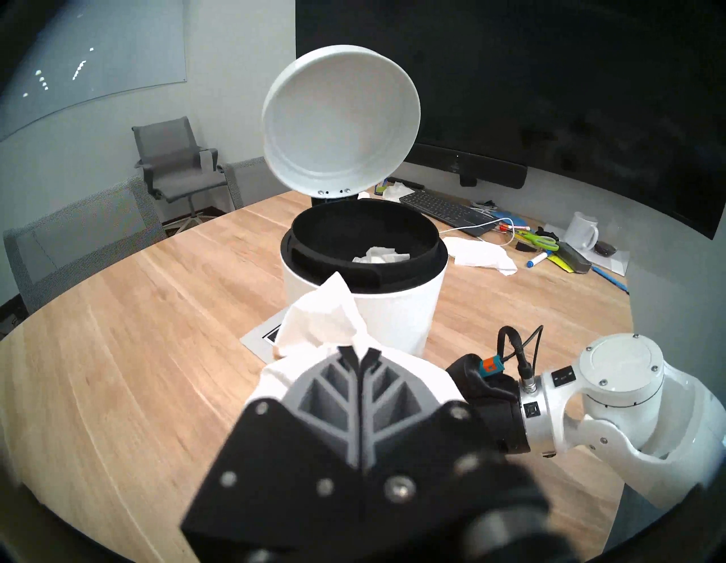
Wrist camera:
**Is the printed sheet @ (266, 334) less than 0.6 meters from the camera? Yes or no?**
Yes.

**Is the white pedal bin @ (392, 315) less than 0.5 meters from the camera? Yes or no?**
Yes.

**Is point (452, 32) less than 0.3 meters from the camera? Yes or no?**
No.

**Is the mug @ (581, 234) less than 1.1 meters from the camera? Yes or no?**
Yes.

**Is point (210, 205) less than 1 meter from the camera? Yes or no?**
No.

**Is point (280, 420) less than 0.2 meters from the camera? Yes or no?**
Yes.

